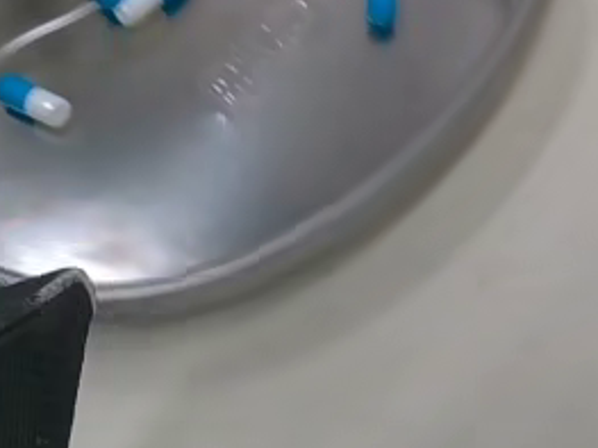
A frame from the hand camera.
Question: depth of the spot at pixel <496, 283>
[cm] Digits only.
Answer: 18.2

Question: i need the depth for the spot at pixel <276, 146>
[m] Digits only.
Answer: 0.204

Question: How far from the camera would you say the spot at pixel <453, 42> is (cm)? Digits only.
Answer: 21.4

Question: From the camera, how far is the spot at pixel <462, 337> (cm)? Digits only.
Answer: 17.6

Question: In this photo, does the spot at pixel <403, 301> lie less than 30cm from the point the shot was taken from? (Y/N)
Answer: Y

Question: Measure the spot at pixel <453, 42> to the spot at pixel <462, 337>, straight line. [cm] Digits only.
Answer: 7.7

